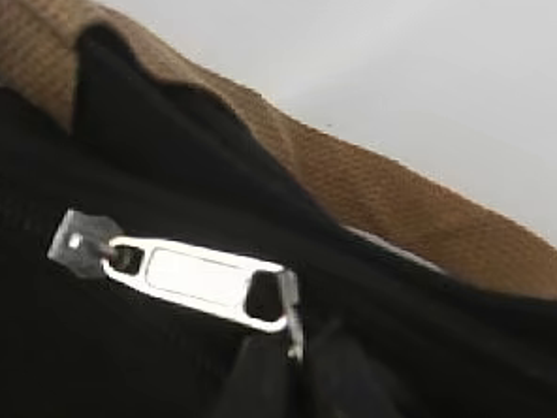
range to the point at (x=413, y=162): 34cm.
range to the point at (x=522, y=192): 33cm.
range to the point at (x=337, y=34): 37cm.
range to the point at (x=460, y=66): 35cm.
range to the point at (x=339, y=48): 37cm.
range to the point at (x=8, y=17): 18cm.
